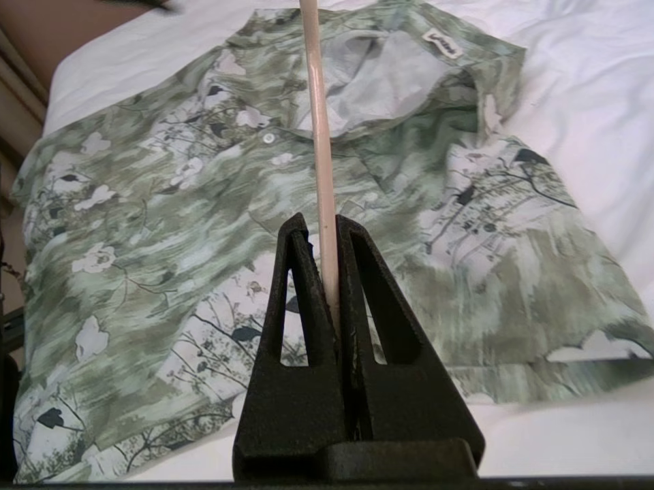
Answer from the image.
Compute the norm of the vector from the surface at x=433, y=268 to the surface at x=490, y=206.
approx. 0.059 m
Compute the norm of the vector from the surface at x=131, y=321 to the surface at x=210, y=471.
approx. 0.148 m
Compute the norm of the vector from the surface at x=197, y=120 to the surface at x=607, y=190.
approx. 0.430 m
